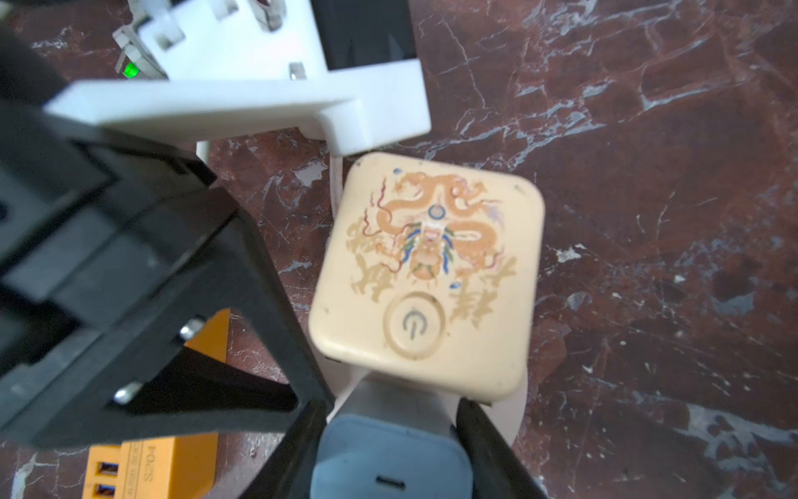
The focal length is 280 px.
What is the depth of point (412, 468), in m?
0.073
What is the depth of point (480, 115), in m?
0.170
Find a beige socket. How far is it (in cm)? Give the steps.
Pixel: (422, 305)
Edges: (408, 379), (465, 168)
Size in pixels = √((465 - 408)² + (379 - 168)²) = 219 px
Real size ≈ 5.8 cm
Depth = focal length · real size / size in pixels = 280 · 5.8 / 219 = 7.4 cm
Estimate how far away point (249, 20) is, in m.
0.077
